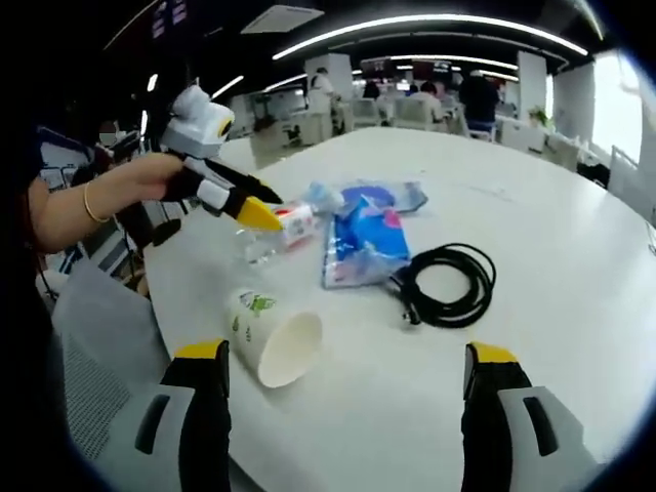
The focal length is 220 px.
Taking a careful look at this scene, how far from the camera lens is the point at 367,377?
161 mm

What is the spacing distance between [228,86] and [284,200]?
5.78 metres

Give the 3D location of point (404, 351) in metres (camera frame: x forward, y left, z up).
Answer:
(0.175, -0.057, -0.092)

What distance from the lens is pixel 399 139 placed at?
29.29 inches

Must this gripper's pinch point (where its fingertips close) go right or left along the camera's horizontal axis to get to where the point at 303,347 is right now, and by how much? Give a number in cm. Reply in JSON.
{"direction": "left", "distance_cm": 4.3}

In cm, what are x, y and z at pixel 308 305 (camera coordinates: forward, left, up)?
(23.0, 3.7, -6.3)

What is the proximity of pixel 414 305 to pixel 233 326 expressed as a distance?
169 mm

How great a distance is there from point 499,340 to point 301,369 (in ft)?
0.63

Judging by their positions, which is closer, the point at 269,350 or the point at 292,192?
the point at 269,350

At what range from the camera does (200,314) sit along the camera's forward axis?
23.4 centimetres

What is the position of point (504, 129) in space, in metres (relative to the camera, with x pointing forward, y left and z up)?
(1.871, -2.097, 1.536)

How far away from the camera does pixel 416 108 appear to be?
2036 mm

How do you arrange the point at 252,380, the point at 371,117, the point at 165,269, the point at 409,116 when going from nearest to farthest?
the point at 252,380, the point at 165,269, the point at 409,116, the point at 371,117

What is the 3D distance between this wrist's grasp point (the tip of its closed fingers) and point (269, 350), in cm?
6.5

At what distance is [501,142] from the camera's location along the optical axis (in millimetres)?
1995

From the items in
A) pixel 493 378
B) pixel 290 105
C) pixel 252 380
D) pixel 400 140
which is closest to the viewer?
pixel 493 378

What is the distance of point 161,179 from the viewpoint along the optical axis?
0.17 meters

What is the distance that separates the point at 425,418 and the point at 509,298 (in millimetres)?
161

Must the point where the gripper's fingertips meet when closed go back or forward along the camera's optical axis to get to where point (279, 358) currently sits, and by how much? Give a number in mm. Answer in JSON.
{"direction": "forward", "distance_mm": 19}

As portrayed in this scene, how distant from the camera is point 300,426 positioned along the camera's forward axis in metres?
0.13

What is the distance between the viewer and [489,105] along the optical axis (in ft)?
5.09

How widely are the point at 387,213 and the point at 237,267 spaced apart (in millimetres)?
241

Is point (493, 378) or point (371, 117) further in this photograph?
point (371, 117)

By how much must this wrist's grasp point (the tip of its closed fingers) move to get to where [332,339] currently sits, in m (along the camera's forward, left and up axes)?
(0.068, 0.020, -0.032)

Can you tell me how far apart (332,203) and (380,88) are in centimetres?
346.1

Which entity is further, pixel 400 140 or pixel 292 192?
pixel 400 140

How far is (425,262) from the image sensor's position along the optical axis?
0.24 m
